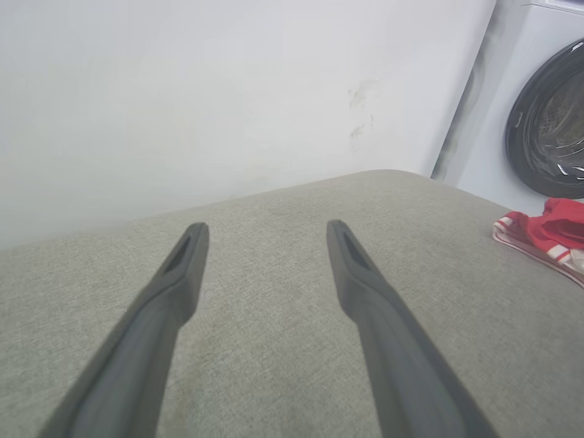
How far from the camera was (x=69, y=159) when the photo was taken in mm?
393

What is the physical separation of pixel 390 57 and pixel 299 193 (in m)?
0.52

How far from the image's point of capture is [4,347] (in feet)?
0.54

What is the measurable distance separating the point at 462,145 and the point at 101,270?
45.80 inches

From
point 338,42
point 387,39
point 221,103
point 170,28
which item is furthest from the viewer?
point 387,39

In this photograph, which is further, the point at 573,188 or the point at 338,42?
the point at 573,188

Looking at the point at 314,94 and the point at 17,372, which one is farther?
the point at 314,94

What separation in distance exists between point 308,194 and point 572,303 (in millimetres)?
303

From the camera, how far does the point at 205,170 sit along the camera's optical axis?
1.765 feet

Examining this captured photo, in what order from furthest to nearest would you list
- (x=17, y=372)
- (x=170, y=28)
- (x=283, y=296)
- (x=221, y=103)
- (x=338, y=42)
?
(x=338, y=42) > (x=221, y=103) > (x=170, y=28) > (x=283, y=296) > (x=17, y=372)

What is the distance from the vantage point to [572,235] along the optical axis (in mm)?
326

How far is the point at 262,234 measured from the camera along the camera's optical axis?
0.31m

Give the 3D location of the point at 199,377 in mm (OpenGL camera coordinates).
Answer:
(-52, -89, -168)

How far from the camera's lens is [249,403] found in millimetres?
160

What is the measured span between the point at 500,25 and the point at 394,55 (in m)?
0.46

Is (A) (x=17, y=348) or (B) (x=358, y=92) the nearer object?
(A) (x=17, y=348)

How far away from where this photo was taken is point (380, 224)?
1.166 ft

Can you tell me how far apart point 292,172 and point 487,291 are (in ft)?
1.57

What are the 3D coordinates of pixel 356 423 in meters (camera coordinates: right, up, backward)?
(0.034, -0.107, -0.160)

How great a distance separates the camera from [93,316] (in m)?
0.19

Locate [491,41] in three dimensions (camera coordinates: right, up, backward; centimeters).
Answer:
(62.9, 56.1, -91.8)

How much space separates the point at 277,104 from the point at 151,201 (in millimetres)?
296

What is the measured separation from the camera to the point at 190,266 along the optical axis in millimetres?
82
